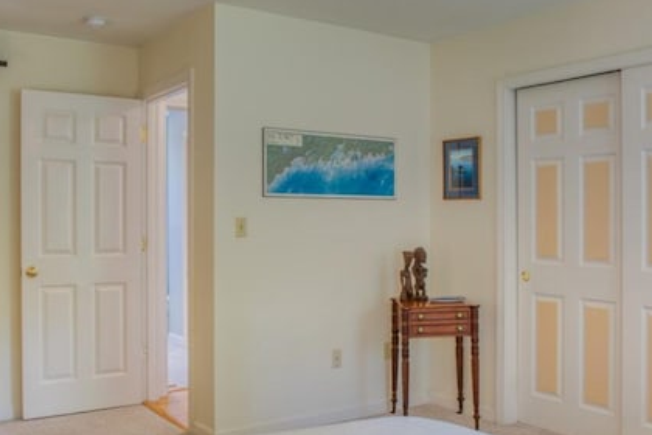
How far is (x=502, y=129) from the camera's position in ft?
12.7

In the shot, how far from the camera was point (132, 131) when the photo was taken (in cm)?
427

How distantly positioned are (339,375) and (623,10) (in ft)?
8.09

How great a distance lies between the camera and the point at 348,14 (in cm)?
367

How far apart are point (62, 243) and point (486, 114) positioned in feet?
8.81

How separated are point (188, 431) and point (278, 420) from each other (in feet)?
1.68

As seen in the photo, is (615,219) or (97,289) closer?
(615,219)

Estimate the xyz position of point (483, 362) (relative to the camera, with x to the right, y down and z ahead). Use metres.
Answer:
(0.94, 0.87, 3.97)

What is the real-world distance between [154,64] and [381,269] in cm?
191

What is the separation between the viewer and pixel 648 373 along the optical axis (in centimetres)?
324

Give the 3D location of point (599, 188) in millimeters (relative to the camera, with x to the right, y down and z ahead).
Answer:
(1431, -149, 3486)

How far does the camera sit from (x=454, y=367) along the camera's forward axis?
4162mm

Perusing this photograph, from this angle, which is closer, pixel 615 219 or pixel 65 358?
pixel 615 219

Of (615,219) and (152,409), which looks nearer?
(615,219)

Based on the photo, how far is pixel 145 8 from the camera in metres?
3.52

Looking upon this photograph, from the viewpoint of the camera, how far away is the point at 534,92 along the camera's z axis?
379cm

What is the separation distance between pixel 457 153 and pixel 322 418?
5.91 feet

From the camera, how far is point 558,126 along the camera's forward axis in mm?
3689

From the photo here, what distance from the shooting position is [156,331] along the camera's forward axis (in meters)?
4.36

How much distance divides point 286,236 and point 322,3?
126 cm

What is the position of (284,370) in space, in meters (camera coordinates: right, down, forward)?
(-0.23, 0.85, 3.69)
